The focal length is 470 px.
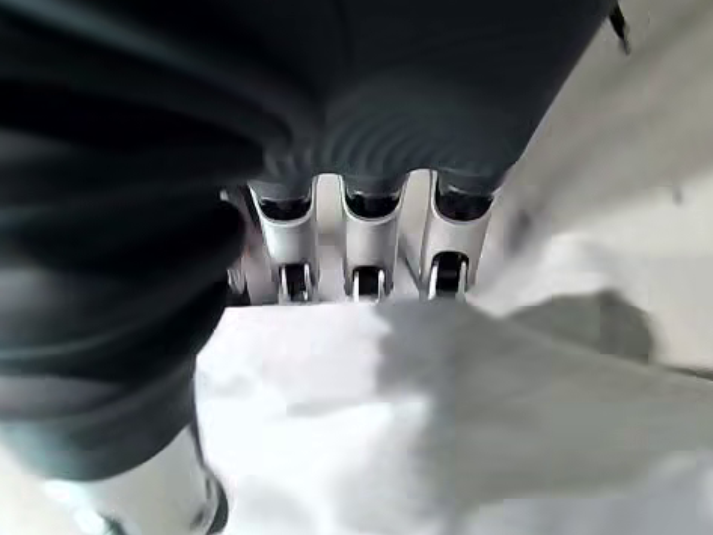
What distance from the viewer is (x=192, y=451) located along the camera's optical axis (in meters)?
0.094

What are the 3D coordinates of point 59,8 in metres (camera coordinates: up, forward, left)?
(0.023, 0.043, 0.026)

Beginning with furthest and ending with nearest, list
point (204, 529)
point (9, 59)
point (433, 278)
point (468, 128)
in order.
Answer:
point (433, 278), point (204, 529), point (468, 128), point (9, 59)

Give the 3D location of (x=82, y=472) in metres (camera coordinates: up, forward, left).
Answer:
(-0.035, 0.077, 0.046)

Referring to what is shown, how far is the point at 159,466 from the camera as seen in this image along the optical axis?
0.087 m

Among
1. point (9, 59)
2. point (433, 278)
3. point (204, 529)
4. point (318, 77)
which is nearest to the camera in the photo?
point (9, 59)

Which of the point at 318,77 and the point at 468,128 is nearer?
the point at 318,77

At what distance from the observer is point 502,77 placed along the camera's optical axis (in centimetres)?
7.7

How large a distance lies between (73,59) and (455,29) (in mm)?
47

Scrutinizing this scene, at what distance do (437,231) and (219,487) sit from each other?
0.101 meters

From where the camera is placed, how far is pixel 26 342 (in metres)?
0.058

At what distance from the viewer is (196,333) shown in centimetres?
7.2

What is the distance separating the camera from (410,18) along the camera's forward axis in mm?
65

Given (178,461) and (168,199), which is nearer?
(168,199)

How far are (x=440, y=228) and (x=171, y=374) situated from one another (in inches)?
4.26

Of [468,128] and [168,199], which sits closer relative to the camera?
[168,199]

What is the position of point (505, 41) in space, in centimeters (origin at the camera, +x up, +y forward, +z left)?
(3.1, 7.0, -2.1)

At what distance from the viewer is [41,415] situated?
6.5 cm

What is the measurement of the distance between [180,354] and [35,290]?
2.2cm

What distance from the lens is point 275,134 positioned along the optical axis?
0.071 meters

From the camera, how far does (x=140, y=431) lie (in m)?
0.076
